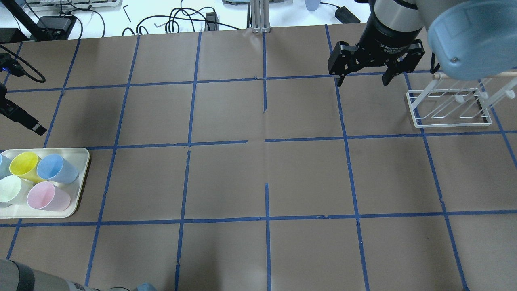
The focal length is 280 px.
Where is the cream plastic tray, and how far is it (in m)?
(9, 152), 0.911 m
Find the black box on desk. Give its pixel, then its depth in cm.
(49, 28), 122.6 cm
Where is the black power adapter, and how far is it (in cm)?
(344, 15), 114.7 cm
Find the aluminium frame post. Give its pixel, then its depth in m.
(260, 9), 0.970 m
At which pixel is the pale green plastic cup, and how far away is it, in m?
(14, 190), 0.790 m
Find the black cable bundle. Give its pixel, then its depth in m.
(208, 15), 1.208 m
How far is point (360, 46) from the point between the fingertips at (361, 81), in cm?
11.9
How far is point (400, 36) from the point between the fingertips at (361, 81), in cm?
16.1
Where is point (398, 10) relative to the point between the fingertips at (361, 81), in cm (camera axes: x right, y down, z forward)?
-2.6, -4.4, -20.1
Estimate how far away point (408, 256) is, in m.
0.73
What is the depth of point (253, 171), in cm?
84.2
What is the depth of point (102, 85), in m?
1.01
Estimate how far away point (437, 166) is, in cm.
82.6
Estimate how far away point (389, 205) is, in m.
0.78
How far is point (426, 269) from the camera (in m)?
0.72
